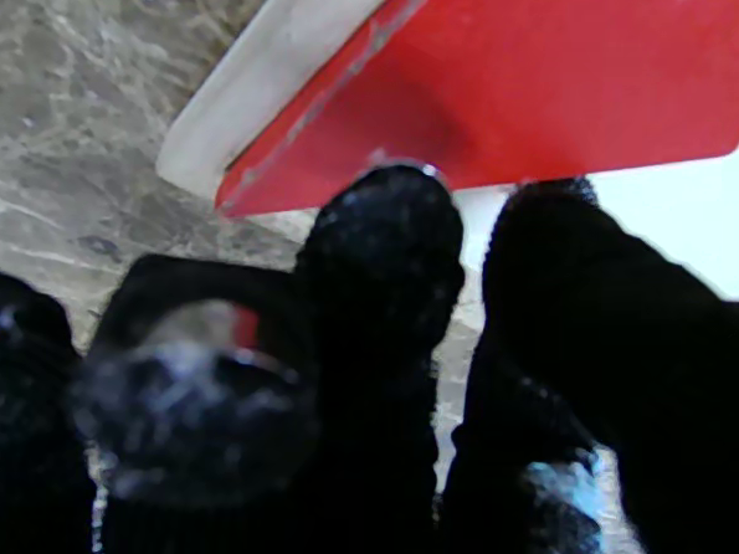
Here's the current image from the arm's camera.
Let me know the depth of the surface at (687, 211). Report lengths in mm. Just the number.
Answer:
158
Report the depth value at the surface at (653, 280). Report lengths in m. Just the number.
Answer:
0.084
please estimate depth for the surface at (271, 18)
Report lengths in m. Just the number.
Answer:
0.112
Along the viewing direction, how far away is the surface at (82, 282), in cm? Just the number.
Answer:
19.0
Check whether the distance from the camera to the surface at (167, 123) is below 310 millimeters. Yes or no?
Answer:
yes
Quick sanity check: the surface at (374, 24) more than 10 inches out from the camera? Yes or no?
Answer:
no
